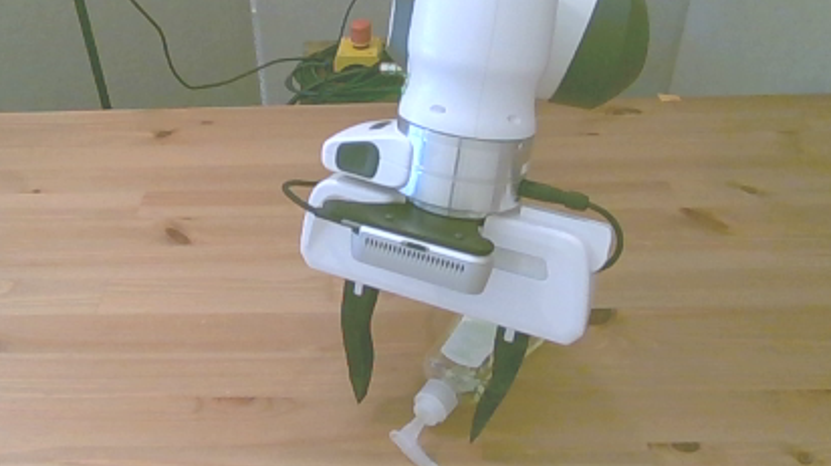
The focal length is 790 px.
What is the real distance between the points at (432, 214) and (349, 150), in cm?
6.7
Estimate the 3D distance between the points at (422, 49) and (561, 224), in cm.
13.7
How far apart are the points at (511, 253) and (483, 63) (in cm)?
12.5
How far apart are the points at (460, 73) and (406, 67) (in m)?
0.076
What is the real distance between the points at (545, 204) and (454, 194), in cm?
6.2
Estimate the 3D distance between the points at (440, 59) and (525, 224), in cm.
11.6
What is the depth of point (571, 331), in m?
0.490
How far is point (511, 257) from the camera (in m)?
0.499
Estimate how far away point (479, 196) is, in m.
0.478
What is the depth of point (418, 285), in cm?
52.9
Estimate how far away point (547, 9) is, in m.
0.454
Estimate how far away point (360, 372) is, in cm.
57.3
